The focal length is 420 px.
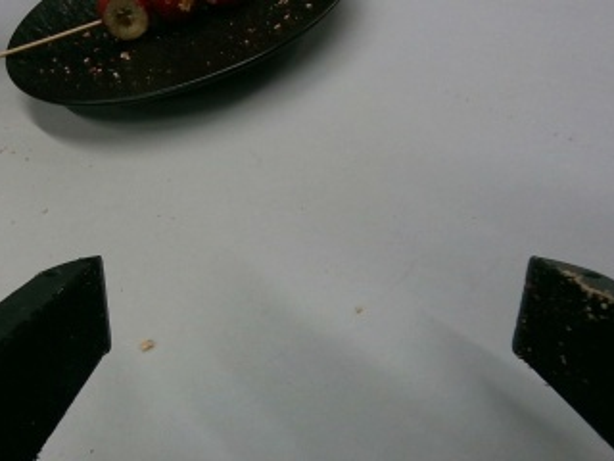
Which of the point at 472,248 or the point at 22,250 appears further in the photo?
the point at 22,250

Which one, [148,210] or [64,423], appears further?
[148,210]

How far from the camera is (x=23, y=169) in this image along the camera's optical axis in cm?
19.2

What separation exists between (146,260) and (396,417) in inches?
3.88

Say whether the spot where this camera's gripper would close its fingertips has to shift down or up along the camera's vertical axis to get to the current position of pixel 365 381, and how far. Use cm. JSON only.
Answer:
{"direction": "down", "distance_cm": 3.3}

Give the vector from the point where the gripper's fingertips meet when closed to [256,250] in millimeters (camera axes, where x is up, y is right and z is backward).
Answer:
(1, -17, -33)

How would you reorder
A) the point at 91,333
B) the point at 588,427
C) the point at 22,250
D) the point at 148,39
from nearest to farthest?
the point at 91,333 → the point at 588,427 → the point at 22,250 → the point at 148,39

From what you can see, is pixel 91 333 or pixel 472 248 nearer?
pixel 91 333

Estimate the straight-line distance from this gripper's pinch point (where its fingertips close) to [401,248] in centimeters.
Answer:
4.1

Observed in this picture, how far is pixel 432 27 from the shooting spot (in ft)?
0.69

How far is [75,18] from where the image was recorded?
0.829 ft

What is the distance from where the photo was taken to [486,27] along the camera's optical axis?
0.20 meters

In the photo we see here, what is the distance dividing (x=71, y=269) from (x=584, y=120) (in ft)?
0.58

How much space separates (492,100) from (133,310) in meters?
0.16

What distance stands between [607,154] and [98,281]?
0.16m

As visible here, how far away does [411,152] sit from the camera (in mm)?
163

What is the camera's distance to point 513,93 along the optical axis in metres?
0.17

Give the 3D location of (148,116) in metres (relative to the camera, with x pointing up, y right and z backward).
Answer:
(0.057, -0.079, -0.202)

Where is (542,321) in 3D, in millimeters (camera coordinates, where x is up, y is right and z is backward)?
(-18, 45, -84)

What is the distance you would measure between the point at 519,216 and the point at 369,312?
59 mm

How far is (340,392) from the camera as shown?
0.11 meters

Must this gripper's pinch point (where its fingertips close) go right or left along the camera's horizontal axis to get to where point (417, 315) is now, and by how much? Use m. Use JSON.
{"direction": "right", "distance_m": 0.033}

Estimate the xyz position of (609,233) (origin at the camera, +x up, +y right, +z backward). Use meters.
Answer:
(-0.001, 0.090, -0.132)

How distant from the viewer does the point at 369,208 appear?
5.90 inches

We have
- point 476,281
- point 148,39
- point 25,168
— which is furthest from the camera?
point 148,39

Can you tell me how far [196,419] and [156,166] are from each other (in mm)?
111

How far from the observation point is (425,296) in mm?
128
